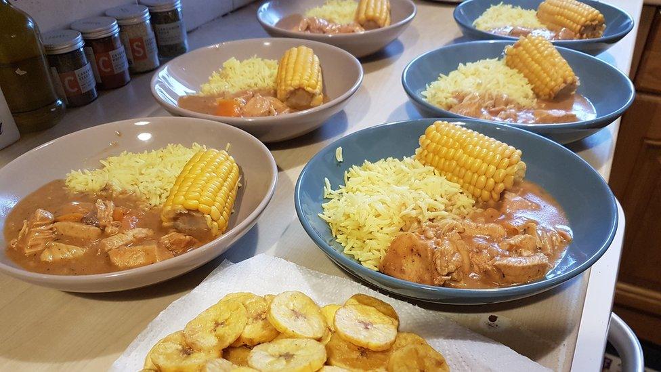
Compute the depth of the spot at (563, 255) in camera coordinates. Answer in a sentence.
The distance from the camera to the spot at (563, 255) is 20.0 in.
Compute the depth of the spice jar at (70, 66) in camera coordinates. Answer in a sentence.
The distance from the camera to the spice jar at (70, 66) is 28.0 in.
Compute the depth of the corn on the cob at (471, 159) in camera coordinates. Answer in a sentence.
The distance from the camera to the corn on the cob at (471, 159) is 22.3 in.
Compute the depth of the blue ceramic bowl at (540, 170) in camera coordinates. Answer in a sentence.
The distance from the camera to the blue ceramic bowl at (540, 170) is 22.8 in.
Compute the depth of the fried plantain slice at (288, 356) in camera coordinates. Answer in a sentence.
The distance from the camera to the fried plantain slice at (288, 356) is 16.8 in.
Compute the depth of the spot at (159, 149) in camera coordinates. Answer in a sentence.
The distance from the camera to the spot at (159, 149) is 23.9 in.
